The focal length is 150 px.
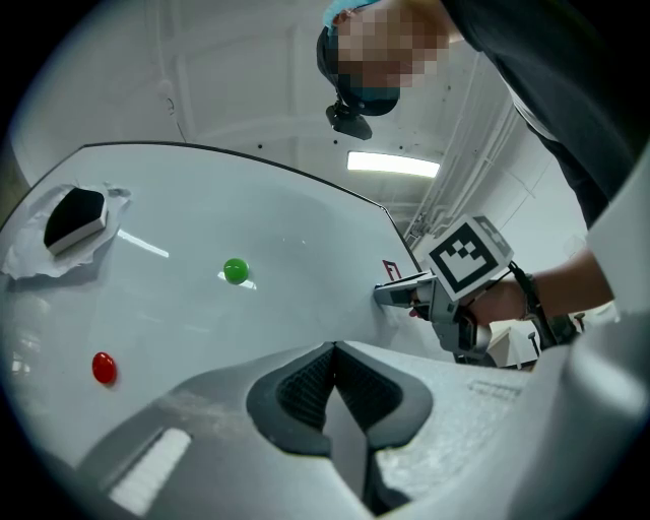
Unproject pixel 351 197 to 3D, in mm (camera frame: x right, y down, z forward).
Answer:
(79, -222, 495)

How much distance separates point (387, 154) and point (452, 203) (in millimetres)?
1654

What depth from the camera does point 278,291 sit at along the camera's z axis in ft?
0.620

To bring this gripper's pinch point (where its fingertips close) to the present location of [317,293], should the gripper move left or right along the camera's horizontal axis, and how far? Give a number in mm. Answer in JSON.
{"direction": "left", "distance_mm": 24}

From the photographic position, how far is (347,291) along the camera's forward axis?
0.244m

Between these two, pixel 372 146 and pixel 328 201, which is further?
pixel 372 146

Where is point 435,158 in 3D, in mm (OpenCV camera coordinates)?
(1862, -1821, 2063)

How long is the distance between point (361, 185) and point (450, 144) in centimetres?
151.9

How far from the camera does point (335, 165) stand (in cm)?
219.1

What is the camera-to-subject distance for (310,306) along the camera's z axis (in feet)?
0.651

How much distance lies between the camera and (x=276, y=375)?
58mm

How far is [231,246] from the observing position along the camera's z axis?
191 mm

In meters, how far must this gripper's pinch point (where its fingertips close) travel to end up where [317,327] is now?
0.084

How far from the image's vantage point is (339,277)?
0.253m

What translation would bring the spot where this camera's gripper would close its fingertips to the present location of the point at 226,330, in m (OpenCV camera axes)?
(-0.113, 0.017, 0.024)

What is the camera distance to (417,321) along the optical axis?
28.5 centimetres

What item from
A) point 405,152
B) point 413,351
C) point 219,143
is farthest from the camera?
point 405,152

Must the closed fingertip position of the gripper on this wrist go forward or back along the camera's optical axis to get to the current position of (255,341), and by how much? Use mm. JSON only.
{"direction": "forward", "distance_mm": 32}

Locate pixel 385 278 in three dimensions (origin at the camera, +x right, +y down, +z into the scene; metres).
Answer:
(0.121, 0.035, 0.315)

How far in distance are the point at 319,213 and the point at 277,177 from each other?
156 millimetres

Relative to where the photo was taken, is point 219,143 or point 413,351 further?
point 219,143

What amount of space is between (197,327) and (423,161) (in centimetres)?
221.4

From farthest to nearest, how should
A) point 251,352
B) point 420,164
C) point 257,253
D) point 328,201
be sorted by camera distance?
point 420,164
point 328,201
point 257,253
point 251,352

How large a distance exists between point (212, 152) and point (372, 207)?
0.528 metres

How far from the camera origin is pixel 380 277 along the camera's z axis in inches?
12.09

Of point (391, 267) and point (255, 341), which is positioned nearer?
point (255, 341)

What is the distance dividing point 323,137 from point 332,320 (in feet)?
8.178
